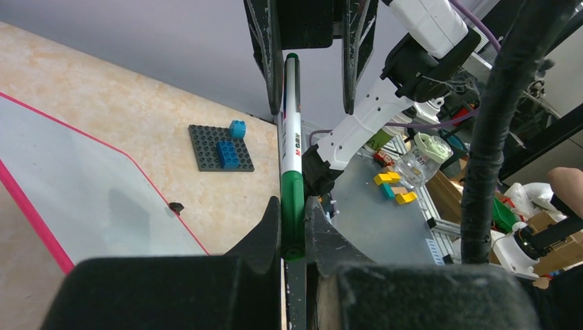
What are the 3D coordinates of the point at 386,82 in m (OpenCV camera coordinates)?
(0.154, -0.143, 0.510)

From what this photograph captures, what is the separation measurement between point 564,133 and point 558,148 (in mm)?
228

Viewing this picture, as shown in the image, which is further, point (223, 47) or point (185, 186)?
point (223, 47)

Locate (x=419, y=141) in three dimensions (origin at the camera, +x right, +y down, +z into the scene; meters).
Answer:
(0.381, -0.072, 0.917)

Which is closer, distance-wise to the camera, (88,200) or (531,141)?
(88,200)

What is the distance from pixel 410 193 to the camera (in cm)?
94.1

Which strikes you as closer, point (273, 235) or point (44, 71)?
point (273, 235)

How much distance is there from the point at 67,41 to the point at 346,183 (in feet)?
2.583

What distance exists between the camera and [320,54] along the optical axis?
2.615 ft

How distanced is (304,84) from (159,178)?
488 millimetres

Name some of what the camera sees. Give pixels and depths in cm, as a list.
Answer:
- marker (291, 135): 15.6 cm

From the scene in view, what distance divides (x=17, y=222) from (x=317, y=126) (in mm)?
753

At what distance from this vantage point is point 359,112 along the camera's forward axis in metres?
0.546

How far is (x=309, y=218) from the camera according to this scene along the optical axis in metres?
0.110

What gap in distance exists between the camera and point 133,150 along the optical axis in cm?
57.0

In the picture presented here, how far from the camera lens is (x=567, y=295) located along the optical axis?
2.868ft

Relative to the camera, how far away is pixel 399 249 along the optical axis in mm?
776

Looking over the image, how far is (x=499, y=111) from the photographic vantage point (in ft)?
0.239
